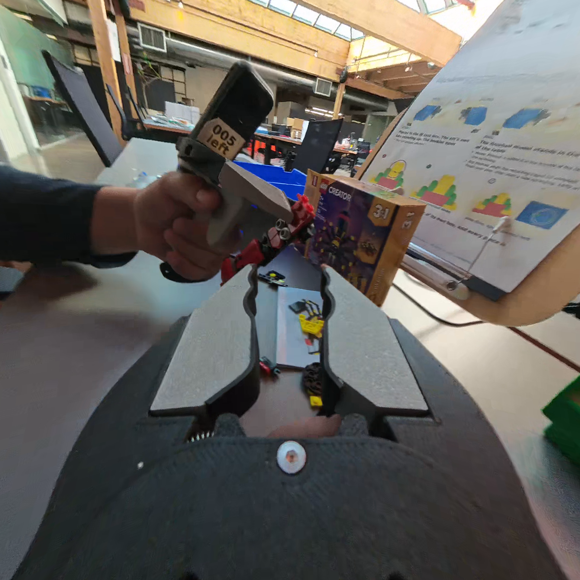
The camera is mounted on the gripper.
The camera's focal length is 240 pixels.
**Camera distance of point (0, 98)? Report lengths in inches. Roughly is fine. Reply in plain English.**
It's about 128 in away.

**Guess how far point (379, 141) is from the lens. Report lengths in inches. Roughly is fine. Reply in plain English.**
Roughly 17 in from the viewpoint.

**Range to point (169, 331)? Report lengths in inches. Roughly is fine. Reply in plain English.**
It's about 3 in away.

